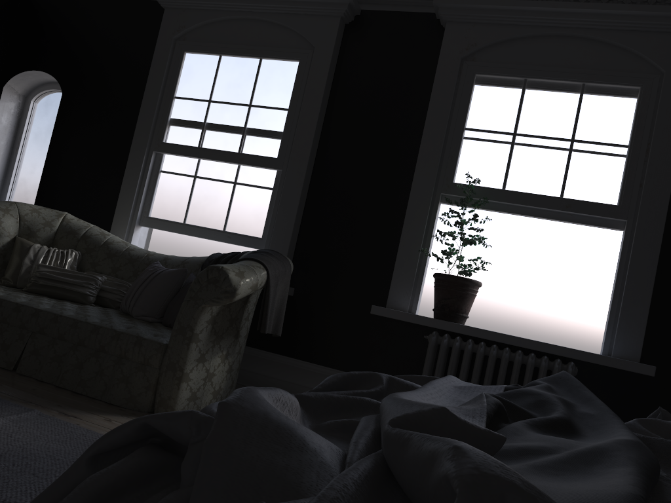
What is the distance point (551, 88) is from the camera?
177 inches

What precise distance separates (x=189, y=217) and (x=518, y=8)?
3.32 meters

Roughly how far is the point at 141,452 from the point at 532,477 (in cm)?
54

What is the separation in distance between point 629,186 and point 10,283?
4676 millimetres

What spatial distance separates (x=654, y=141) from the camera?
4.18 m

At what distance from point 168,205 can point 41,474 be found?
3.60 meters

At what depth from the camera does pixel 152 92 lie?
18.3ft

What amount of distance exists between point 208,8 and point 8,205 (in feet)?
8.33

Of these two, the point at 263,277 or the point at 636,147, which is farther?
the point at 636,147

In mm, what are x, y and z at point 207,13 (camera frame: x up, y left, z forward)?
(2368, 1214, 5508)

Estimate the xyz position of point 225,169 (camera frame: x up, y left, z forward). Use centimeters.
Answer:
(87, 101, 536)

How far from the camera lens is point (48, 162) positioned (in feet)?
19.8

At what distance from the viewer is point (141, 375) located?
347 centimetres

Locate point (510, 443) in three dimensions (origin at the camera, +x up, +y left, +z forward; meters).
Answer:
(-0.32, -0.31, 1.04)

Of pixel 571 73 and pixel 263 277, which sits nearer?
pixel 263 277

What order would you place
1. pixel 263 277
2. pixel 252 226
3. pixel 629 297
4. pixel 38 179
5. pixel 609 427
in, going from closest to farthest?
pixel 609 427
pixel 263 277
pixel 629 297
pixel 252 226
pixel 38 179

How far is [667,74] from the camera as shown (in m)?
4.21

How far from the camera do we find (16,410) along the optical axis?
2.91 metres

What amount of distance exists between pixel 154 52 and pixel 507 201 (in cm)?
364

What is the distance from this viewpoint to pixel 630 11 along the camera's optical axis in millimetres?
4249

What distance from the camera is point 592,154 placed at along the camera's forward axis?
435cm

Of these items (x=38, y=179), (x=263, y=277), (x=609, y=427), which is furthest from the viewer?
(x=38, y=179)

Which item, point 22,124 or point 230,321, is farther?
point 22,124
